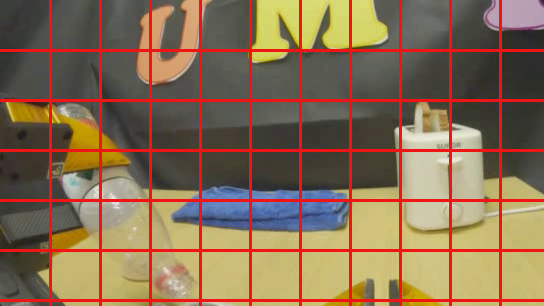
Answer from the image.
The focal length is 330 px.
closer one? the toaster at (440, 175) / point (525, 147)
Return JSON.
{"value": "toaster at (440, 175)"}

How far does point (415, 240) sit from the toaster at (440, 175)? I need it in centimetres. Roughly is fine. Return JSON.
{"value_cm": 12}

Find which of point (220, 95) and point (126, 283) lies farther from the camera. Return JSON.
{"value": "point (220, 95)"}

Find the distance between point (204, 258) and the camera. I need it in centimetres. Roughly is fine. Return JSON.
{"value_cm": 48}

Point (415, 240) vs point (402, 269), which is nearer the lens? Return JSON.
{"value": "point (402, 269)"}

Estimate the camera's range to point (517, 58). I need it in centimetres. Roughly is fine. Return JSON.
{"value_cm": 51}

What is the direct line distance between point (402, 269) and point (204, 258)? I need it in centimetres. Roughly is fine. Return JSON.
{"value_cm": 29}

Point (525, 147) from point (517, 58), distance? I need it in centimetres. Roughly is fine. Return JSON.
{"value_cm": 23}

